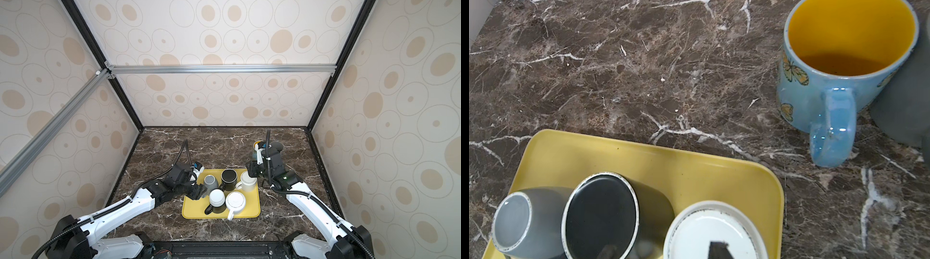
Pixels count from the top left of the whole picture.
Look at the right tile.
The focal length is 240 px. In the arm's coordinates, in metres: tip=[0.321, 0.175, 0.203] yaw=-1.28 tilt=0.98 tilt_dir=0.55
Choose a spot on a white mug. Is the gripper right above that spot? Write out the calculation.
White mug: at (692, 254)
Spot straight below the gripper: (725, 249)
Offset right in the image ≈ -0.015 m
Offset up in the image ≈ -0.002 m
Image right, in the arm's axes = (cos(yaw), sin(yaw)) = (cos(-1.28), sin(-1.28)) = (0.287, -0.958)
Image up, in the arm's axes = (-sin(yaw), cos(yaw)) = (0.958, 0.287)
Move = offset right × image right + offset up × image up = -0.015 × (0.287, -0.958) + (-0.002) × (0.958, 0.287) = (-0.006, 0.014) m
Target = tip + move = (0.321, 0.175) + (-0.006, 0.014) = (0.315, 0.189) m
Distance to move = √((-0.006)² + 0.014²) = 0.015 m
Lined up (within 0.02 m)? 0.015 < 0.02, so yes
